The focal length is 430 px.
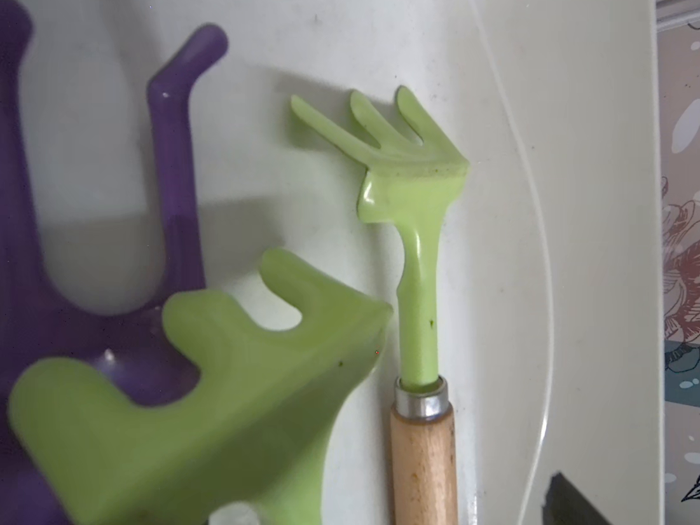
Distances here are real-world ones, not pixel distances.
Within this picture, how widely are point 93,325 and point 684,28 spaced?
0.720 meters

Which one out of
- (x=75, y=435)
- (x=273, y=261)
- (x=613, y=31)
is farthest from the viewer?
(x=613, y=31)

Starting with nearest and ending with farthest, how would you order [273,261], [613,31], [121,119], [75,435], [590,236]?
[75,435] → [121,119] → [273,261] → [613,31] → [590,236]

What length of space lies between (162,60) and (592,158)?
0.486 ft

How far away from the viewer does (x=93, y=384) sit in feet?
0.269

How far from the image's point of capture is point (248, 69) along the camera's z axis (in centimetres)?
11.7

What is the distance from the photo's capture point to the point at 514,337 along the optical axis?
18.9 cm

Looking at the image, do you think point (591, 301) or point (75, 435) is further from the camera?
point (591, 301)

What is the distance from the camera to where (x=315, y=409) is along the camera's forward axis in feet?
0.295

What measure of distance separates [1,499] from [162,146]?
6.9 cm

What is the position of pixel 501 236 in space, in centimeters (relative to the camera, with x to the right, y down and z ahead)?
(6.7, -1.1, 18.4)

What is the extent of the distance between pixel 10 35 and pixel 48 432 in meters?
0.066

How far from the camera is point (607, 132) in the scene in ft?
0.503

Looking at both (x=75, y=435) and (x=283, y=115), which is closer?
(x=75, y=435)

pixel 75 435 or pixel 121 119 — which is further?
pixel 121 119

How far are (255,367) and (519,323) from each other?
13.7 centimetres

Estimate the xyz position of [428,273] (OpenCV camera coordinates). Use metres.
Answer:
(0.027, 0.003, 0.141)

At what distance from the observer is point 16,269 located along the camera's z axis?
81 millimetres

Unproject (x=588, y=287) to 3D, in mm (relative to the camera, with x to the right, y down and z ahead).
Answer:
(98, 10, 169)

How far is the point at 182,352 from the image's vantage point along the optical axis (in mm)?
95

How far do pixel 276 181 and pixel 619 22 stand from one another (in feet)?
0.428

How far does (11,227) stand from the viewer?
0.265ft

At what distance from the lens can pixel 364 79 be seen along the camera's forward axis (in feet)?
0.493
